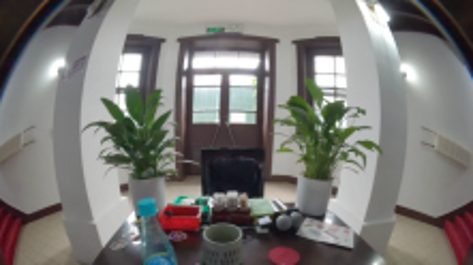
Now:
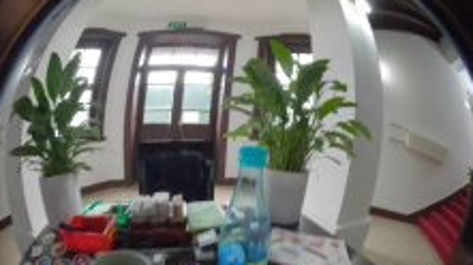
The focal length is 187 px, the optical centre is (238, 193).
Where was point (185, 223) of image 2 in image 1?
[249, 211]
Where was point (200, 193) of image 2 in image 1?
[253, 189]
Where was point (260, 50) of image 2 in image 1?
[298, 54]
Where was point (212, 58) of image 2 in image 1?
[254, 61]
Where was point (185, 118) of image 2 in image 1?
[232, 118]
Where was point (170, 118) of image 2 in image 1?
[218, 118]
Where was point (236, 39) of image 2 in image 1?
[275, 43]
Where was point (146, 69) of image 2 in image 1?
[191, 72]
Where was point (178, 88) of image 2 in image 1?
[224, 90]
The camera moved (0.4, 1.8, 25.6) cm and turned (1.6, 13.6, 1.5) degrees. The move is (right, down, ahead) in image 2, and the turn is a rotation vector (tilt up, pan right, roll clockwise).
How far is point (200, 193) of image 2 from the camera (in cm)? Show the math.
Same point in image 1: (253, 189)
Lens distortion: small
Corrected for the turn = (253, 189) rotated by (-1.6, -13.6, -1.5) degrees = (208, 194)
Disparity in x = 208 - 200 = 8 px, too small to triangulate
Estimated depth ≈ 89.0 cm
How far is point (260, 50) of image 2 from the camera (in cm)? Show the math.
Same point in image 1: (298, 54)
Lens distortion: too large to triangulate
Estimated depth ≈ 268.0 cm
